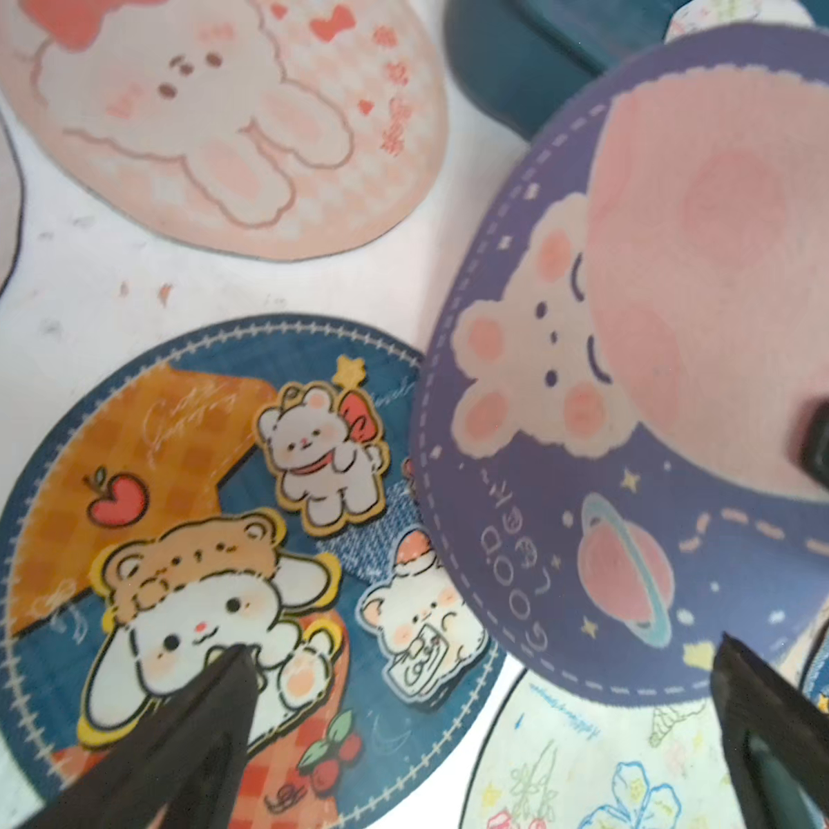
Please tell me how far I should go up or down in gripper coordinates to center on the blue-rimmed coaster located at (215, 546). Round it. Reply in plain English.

The up/down offset of the blue-rimmed coaster located at (215, 546) from the tool axis, in gripper coordinates, is 3 centimetres down.

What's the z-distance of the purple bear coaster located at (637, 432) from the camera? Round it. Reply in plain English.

It's about 13 centimetres away.

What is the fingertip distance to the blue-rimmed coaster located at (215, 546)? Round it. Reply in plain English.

About 11 centimetres from the blue-rimmed coaster located at (215, 546).

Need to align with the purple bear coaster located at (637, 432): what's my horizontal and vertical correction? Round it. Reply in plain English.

4 centimetres right and 2 centimetres up in the tool frame.

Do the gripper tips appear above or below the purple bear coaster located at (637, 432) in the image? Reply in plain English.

In the image, the gripper tips are below the purple bear coaster located at (637, 432).

